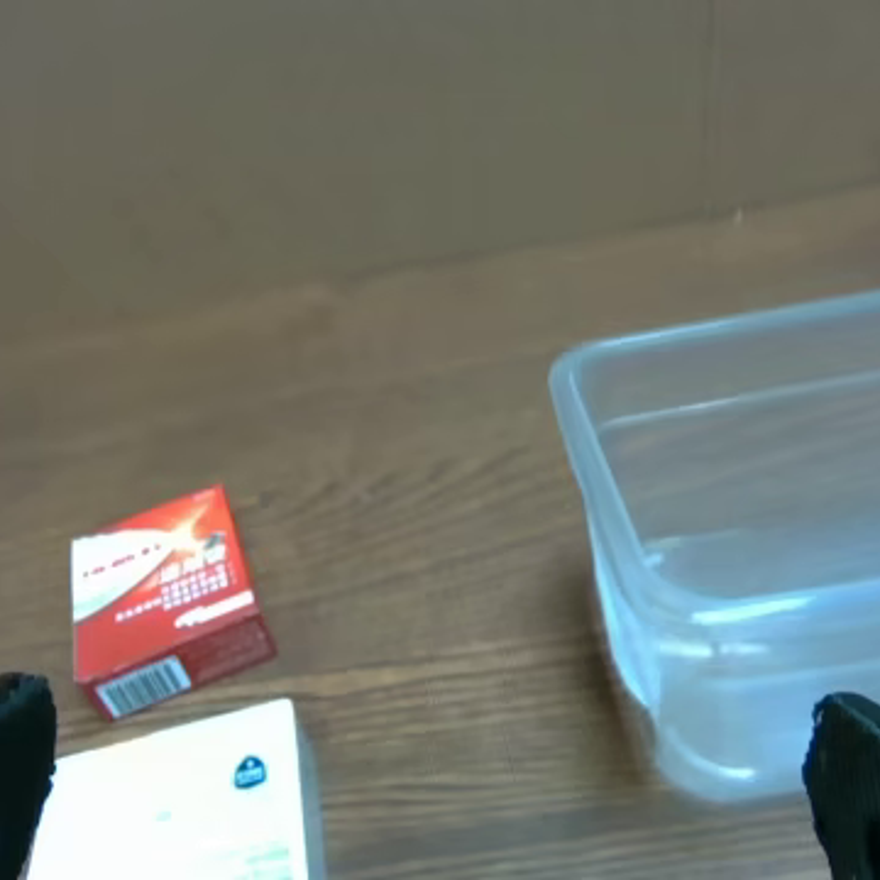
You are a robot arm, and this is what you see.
Seen in this image, does the white Hansaplast box at (189, 803) lie left or right of the gripper?
A. right
B. left
Answer: B
Using the white Hansaplast box at (189, 803) as the anchor, which vertical direction in the image is the red box at (167, 614)? Pick up or down.
A. down
B. up
Answer: B
is the red box at (167, 614) sitting to the left of the fingers?
A. No
B. Yes
Answer: B
